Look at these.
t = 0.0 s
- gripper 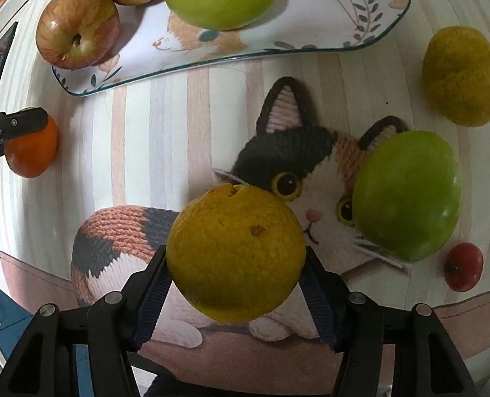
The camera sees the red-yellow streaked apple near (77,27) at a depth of 92 mm.
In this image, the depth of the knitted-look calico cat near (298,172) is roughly 132 mm.
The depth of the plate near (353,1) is 104 mm.
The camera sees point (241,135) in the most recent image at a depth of 137 mm.
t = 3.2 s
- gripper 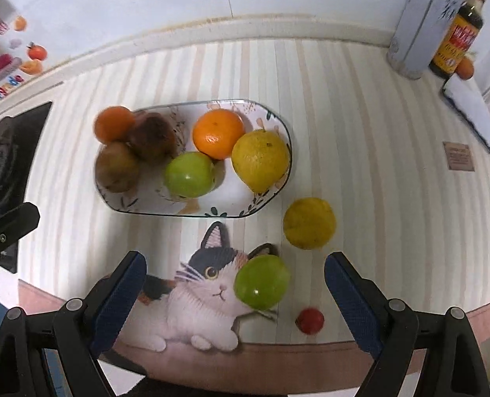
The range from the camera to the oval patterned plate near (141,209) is 289 mm.
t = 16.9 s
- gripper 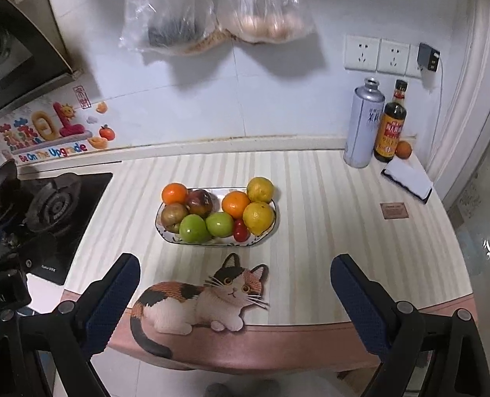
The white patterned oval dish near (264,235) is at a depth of 486 mm.
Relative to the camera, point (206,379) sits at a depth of 907 mm.
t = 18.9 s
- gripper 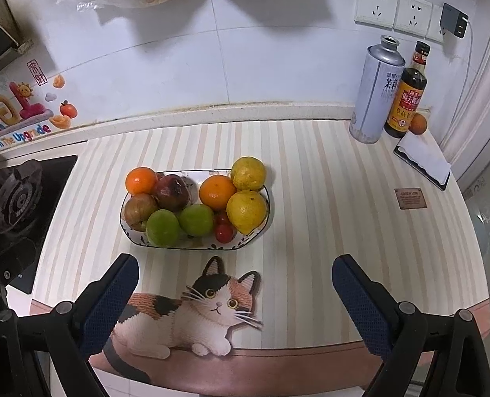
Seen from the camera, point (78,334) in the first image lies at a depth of 57 mm.
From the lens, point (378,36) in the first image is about 88 mm away.
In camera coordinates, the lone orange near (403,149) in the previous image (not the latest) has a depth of 590 mm.
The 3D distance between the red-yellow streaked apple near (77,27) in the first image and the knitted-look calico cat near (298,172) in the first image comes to 162 mm.
